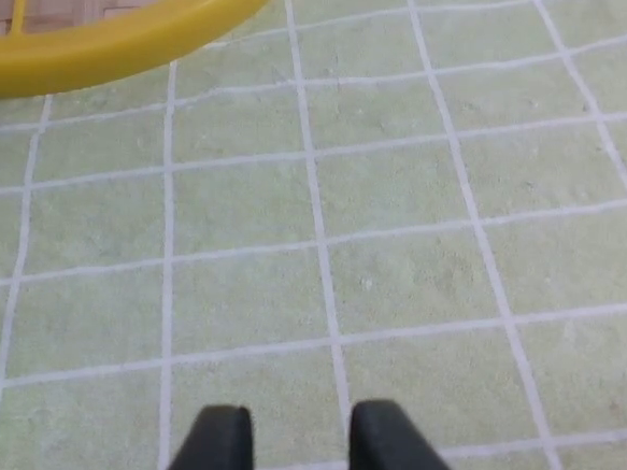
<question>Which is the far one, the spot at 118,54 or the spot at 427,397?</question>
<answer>spot at 118,54</answer>
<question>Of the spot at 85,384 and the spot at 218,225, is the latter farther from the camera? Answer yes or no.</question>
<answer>yes</answer>
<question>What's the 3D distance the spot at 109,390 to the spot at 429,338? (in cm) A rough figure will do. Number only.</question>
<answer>9</answer>
